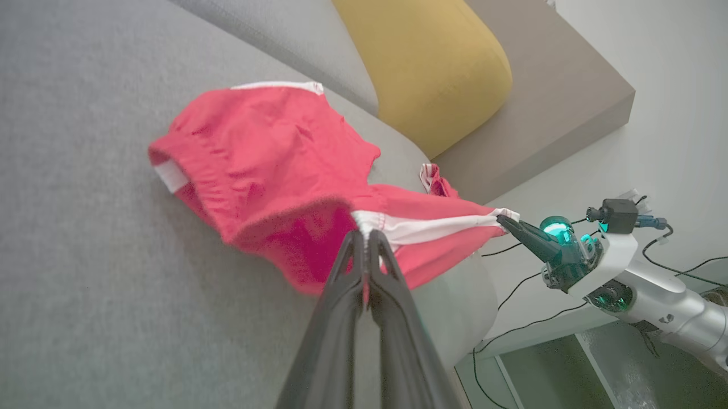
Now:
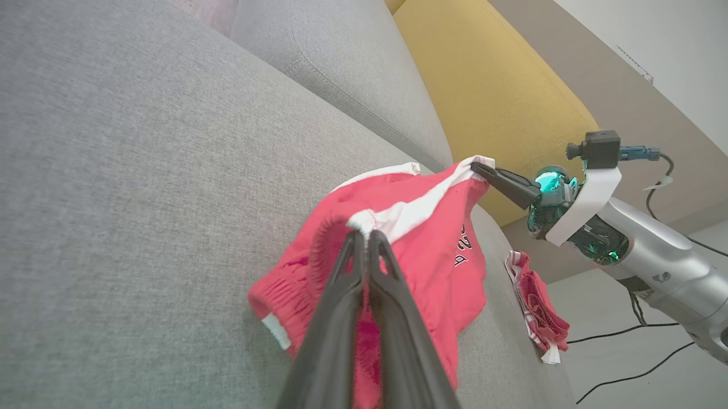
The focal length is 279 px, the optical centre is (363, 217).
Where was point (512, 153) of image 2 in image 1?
[429, 82]
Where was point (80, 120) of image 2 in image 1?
out of view
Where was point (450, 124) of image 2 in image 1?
[373, 61]
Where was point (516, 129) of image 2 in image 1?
[430, 59]
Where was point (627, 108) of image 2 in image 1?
[532, 32]
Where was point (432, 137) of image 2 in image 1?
[350, 71]
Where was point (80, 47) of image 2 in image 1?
out of view
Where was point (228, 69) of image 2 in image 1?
out of view
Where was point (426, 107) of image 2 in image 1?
[344, 43]
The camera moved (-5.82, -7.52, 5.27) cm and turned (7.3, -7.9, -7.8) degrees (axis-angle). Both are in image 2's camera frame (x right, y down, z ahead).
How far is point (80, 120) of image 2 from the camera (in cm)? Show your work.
Match in image 1: out of view, so can't triangulate
Depth ≈ 12.4 cm
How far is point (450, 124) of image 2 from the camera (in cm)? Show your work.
Match in image 1: (373, 61)
Lens distortion: small
Without the rotation = (373, 61) rotated by (-7.3, 7.9, 7.8) degrees = (428, 107)
Shift in x = 428 − 450 = -22 px
Pixels from centre = 428 − 363 = 65 px
Depth = (focal length × move right − pixels from centre × move ahead) ÷ shift = (279 × (-5.82) − 65 × 5.27) ÷ (-22) = (-1623.78 − 342.55) ÷ (-22) = -1966.33 ÷ (-22) = 89.4 cm
